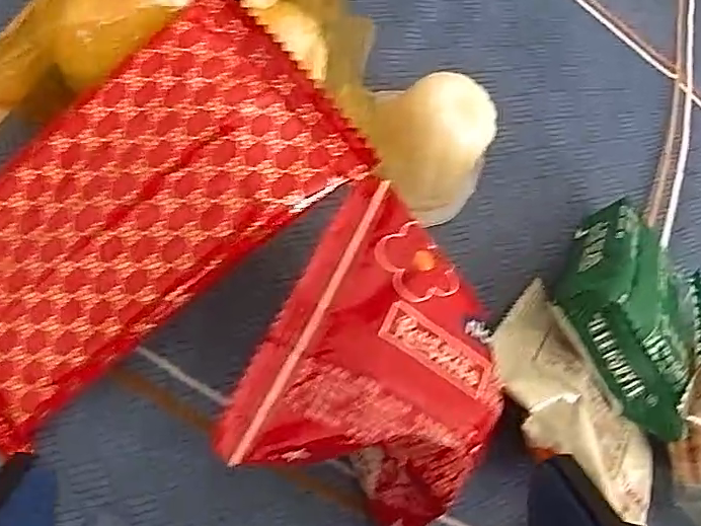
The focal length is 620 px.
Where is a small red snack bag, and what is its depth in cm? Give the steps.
Location: (373, 384)
Opposite edges: (280, 310), (492, 431)
Apparent size = sqrt((492 - 280)^2 + (431 - 310)^2) = 244 px
Actual size ≈ 5.5 cm
Distance from the camera = focal length * actual size / apparent size = 620 * 5.5 / 244 = 14.0 cm
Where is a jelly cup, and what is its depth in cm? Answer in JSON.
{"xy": [449, 126], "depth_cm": 16.2}
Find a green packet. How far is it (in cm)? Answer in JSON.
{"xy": [626, 323], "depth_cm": 14.9}
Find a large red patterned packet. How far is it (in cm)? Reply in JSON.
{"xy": [130, 222], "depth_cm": 13.8}
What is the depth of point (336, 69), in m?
0.161
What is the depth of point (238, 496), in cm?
15.7
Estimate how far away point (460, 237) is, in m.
0.193
